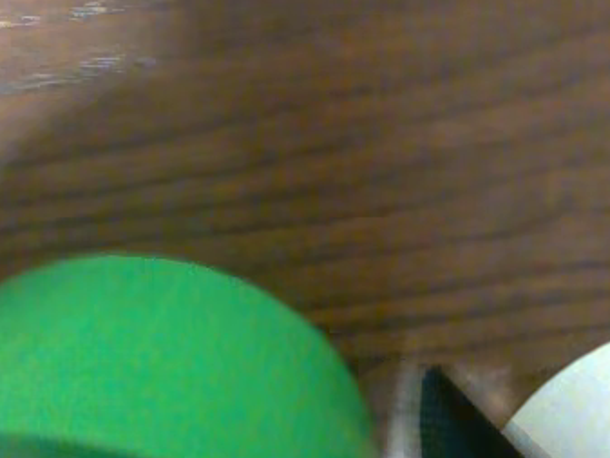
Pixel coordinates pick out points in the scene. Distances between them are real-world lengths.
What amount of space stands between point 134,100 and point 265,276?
36 millimetres

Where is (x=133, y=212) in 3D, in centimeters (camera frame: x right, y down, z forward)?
(-2.8, -0.3, 9.8)

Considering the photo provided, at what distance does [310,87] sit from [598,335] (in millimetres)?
68

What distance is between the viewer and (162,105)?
0.308 ft

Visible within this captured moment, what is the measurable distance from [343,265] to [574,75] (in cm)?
5.0

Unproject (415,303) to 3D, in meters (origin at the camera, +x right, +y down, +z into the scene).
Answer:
(0.019, 0.013, 0.103)

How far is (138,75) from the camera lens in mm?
93

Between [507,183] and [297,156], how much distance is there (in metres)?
0.036

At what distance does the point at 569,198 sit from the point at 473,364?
1.34 inches

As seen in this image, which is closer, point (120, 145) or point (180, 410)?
point (180, 410)

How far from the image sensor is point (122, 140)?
3.75 inches

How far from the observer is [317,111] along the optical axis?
9.4 centimetres

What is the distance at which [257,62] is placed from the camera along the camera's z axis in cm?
9.2

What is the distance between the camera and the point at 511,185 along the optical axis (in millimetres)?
98

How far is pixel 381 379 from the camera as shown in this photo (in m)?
0.107

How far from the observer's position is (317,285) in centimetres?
10.2

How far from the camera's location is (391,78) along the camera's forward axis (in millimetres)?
93

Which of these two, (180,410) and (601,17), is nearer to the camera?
(180,410)

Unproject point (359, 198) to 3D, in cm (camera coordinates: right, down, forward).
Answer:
(0.9, -0.5, 9.8)
